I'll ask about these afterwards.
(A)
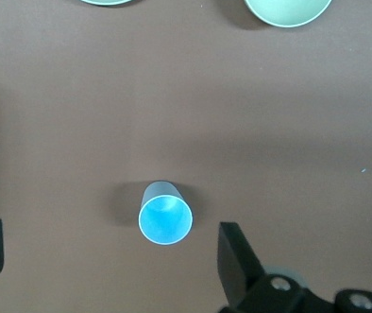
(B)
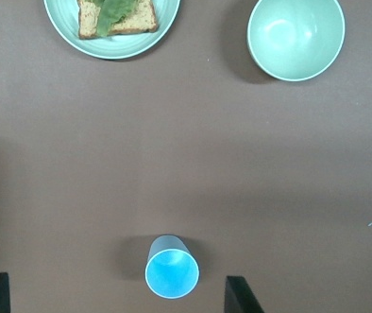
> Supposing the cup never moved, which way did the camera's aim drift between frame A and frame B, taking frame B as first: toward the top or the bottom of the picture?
the bottom
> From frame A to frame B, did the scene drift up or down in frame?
down
